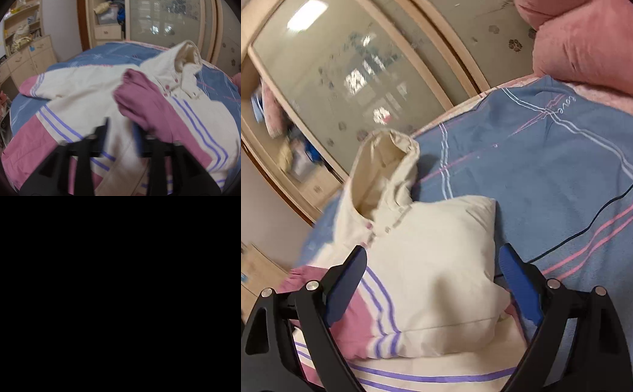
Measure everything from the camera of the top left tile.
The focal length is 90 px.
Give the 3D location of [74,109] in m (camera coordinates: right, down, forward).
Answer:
(-0.113, 0.029, 0.211)

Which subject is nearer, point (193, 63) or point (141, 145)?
point (141, 145)

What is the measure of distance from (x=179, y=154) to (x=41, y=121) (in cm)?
27.2

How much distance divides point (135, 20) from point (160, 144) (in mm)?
1100

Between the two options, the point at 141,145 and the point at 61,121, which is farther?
the point at 61,121

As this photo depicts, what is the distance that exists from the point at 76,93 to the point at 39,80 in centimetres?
29.6

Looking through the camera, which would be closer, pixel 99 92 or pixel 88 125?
pixel 88 125

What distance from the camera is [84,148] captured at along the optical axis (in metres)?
0.07

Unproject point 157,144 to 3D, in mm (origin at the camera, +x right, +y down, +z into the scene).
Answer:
(32, 40, 69)

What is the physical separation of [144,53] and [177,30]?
55.8cm

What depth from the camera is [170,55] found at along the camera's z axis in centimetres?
28.9

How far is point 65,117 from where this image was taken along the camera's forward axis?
7.61 inches

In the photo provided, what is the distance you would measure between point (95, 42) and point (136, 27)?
27.47 inches

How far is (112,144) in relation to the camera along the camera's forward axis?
16.4cm

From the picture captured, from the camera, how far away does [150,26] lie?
28.22 inches

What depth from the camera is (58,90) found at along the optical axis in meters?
0.22

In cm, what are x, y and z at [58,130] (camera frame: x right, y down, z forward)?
(-13.7, 7.4, 16.7)

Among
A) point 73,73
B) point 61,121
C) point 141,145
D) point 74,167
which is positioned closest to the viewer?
point 141,145

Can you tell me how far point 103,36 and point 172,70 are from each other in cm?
118.8

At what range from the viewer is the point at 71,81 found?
270 millimetres

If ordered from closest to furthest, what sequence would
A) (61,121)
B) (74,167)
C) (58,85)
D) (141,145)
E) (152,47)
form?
(141,145), (74,167), (61,121), (58,85), (152,47)

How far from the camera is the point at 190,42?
0.30 metres

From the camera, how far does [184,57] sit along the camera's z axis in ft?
1.25
